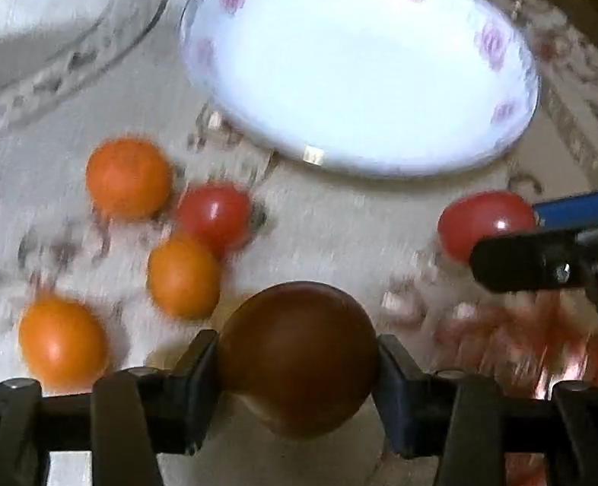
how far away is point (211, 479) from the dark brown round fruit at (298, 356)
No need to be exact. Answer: About 7 cm, straight-line.
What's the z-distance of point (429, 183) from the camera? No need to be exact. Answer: Point (429, 183) sits about 26 cm away.
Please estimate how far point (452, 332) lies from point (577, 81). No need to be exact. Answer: ~21 cm
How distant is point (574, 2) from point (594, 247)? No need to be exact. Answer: Approximately 93 cm.
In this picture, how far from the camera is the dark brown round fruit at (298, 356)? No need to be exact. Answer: About 13 cm.
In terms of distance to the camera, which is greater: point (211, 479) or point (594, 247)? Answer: Point (211, 479) is deeper.
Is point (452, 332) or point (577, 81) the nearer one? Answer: Point (452, 332) is nearer the lens.
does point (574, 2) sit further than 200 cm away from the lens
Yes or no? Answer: no
